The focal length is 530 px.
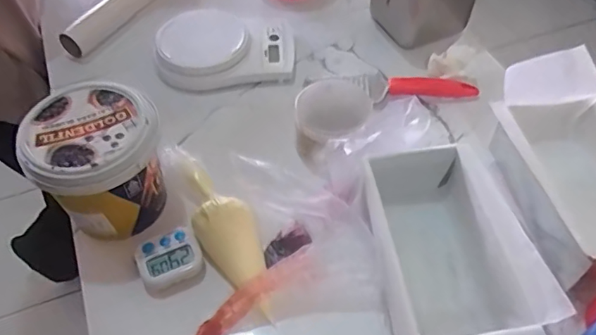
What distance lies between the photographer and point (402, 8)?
0.703 m

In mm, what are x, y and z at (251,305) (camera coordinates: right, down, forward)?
(-44, 130, 502)

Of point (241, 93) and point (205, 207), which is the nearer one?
point (205, 207)

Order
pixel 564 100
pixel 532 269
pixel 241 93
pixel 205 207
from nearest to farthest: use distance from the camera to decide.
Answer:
pixel 532 269, pixel 205 207, pixel 564 100, pixel 241 93

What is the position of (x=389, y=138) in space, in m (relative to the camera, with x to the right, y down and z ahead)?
(0.103, -0.033, 0.600)

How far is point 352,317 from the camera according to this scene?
1.672 feet

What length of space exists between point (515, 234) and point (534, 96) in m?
0.176

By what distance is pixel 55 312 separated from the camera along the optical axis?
1.374 metres

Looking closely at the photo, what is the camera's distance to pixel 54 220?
1.165m

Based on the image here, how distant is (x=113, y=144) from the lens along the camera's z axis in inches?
19.38

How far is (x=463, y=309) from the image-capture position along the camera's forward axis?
514 millimetres

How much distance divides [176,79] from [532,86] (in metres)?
0.424

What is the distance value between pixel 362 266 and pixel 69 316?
112.4 cm

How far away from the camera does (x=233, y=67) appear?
0.698 metres

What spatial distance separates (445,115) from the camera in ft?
2.223

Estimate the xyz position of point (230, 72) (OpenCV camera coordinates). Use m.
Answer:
(-0.088, -0.125, 0.697)

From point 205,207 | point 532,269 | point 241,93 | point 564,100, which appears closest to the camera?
point 532,269

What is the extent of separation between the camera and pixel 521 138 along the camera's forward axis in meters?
0.567

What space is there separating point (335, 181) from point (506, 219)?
173mm

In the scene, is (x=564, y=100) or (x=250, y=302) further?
(x=564, y=100)

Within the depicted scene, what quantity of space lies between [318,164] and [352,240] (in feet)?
0.493

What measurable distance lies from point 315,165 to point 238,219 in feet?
0.445

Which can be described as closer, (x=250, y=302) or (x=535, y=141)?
(x=250, y=302)
